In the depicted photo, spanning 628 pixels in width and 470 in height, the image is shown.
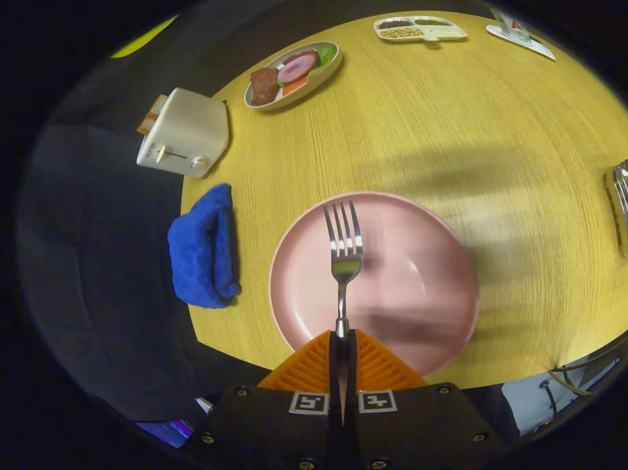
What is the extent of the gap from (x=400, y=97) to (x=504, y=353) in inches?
12.45

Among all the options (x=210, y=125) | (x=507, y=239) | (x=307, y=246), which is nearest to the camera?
(x=507, y=239)

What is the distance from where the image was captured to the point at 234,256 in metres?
0.302

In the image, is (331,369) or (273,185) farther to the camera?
(273,185)

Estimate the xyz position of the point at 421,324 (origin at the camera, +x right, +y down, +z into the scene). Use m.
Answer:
(0.085, 0.083, 0.153)

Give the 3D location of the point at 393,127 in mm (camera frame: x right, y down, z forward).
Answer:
(77, -129, 194)

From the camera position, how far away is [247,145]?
0.325 m

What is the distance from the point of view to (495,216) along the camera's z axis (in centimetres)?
13.6

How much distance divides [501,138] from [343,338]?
0.771ft

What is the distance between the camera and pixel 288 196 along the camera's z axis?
25.6 centimetres

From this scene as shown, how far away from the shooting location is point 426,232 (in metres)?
0.154

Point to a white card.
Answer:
(520, 38)

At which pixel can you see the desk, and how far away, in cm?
(482,128), 14.3 cm

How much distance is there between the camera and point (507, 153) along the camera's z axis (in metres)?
0.129

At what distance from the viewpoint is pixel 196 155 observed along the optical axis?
317mm

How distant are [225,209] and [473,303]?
1.011ft

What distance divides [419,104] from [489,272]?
20.5 cm

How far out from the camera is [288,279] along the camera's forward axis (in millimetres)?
225

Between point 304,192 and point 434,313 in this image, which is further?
point 304,192
